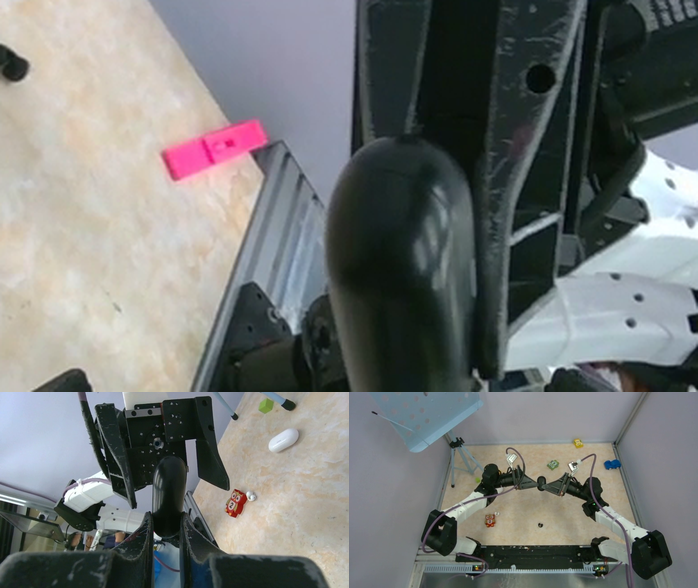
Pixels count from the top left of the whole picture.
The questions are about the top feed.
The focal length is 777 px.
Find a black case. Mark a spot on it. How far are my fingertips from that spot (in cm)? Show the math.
Where the fingertips would meet: pixel (322, 389), depth ≈ 14.9 cm
Black case: pixel (400, 290), depth ≈ 13.4 cm
Forward = object depth - fingertip depth = 13.4 - 14.9 = -1.5 cm
Right of the fingertips ≈ 1.3 cm
Down from the fingertips ≈ -1.9 cm
Distance = sqrt(forward^2 + right^2 + down^2) = sqrt((-1.5)^2 + 1.3^2 + (-1.9)^2) = 2.7 cm
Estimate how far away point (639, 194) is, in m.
0.38
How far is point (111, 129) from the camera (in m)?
0.56
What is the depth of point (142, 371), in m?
0.51
